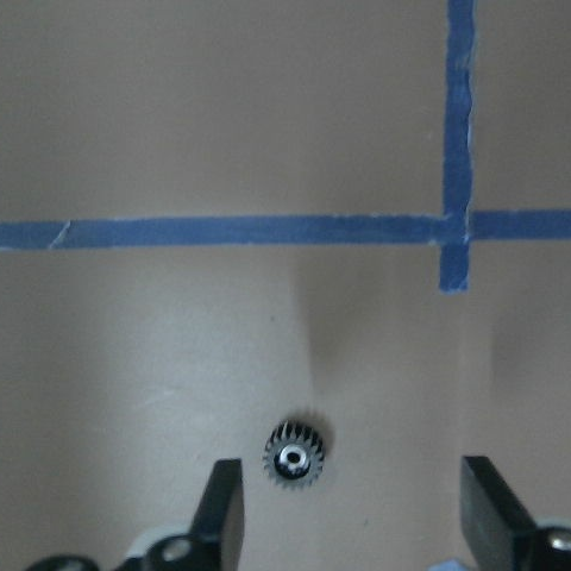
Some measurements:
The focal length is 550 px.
Any idea how wide the gear is in centimetres? Tell me briefly. I'd say 2.2 cm.
what depth is the gear at
(Unit: centimetres) Tell me briefly. Estimated at 20.2 cm.
